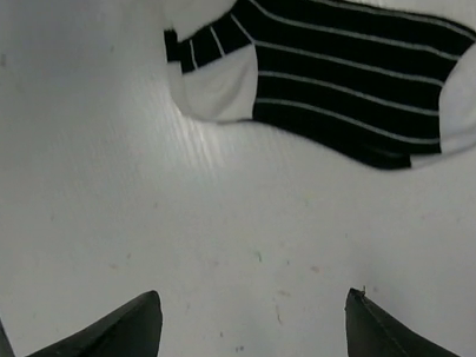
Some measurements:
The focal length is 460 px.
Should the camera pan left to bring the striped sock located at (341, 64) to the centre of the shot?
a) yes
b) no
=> b)
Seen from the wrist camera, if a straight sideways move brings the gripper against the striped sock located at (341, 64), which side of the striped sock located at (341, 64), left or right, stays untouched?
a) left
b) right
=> b)
